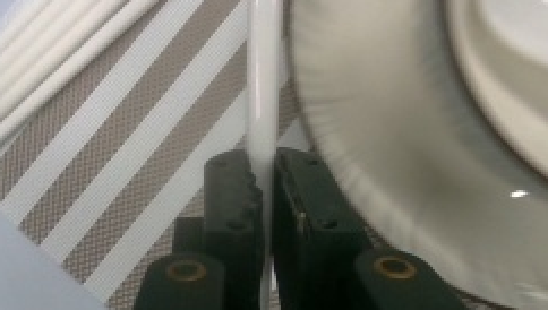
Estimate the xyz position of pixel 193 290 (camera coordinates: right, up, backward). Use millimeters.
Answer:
(-11, -18, -64)

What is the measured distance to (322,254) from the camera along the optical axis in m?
0.07

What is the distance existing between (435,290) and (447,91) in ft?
0.45

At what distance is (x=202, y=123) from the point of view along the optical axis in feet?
0.61

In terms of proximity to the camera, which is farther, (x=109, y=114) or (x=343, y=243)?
(x=109, y=114)

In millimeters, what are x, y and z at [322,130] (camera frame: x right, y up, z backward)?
(15, 8, -167)

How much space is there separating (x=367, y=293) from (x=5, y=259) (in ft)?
0.54

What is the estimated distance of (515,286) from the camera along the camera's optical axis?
16.9 centimetres

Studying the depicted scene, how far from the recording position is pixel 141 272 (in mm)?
182

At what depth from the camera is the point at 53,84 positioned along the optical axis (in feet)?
0.59

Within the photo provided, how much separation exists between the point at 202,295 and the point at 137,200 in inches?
5.04

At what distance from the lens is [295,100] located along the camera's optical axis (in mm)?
190

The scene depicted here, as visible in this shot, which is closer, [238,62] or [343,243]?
[343,243]

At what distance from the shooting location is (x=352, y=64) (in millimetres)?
184

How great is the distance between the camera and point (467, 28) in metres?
0.17

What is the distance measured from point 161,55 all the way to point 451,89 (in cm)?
11.0

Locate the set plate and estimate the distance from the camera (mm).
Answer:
[370, 164], 177 mm
